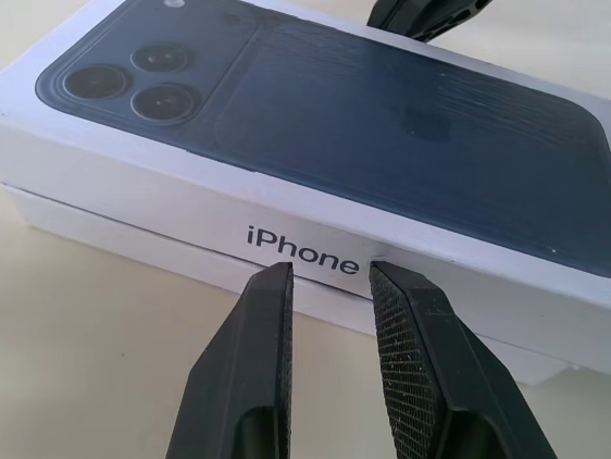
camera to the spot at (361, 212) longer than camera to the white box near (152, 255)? no
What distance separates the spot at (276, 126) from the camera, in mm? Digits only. 108
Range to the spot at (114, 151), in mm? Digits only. 95
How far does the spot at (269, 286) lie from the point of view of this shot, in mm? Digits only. 83
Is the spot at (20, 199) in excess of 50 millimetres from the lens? yes
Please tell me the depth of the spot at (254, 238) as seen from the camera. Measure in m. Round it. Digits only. 0.11
